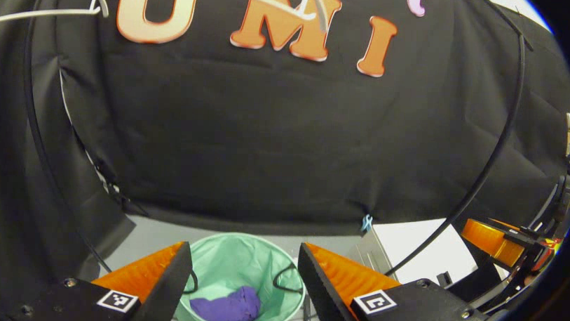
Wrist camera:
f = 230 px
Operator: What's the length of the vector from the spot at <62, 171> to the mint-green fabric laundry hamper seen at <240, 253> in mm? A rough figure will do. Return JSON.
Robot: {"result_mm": 842}
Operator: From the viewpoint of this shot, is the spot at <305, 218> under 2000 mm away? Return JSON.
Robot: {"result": true}
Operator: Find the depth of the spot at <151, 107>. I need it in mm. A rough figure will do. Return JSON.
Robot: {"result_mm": 732}
